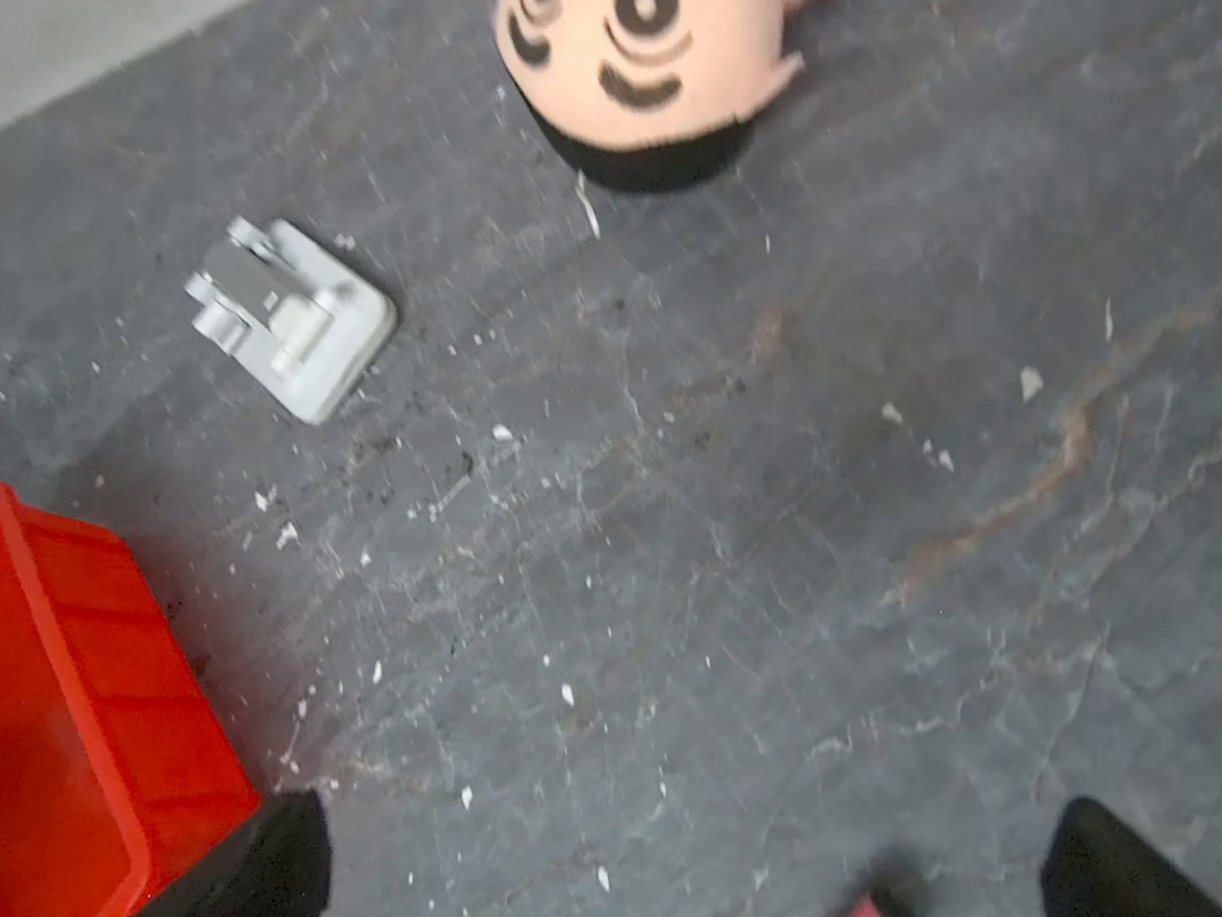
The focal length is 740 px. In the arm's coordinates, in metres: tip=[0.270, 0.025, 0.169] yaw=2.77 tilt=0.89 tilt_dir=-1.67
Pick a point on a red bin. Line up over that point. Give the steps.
Red bin: at (10, 778)
Going straight down, the gripper lands at: (837, 755)
Gap right in the picture ≈ -0.371 m
Gap up in the picture ≈ -0.012 m
Picture right, in the arm's axes = (cos(yaw), sin(yaw)) = (cos(2.77), sin(2.77)) = (-0.932, 0.363)
Picture up, in the arm's axes = (-sin(yaw), cos(yaw)) = (-0.363, -0.932)
Move = gap right × picture right + gap up × picture up = -0.371 × (-0.932, 0.363) + (-0.012) × (-0.363, -0.932) = (0.350, -0.123) m
New position = tip + move = (0.270, 0.025) + (0.350, -0.123) = (0.620, -0.098) m
Length of the move = √(0.350² + (-0.123)²) = 0.371 m
Lined up before moving (within 0.02 m)? 0.371 ≥ 0.02, so no
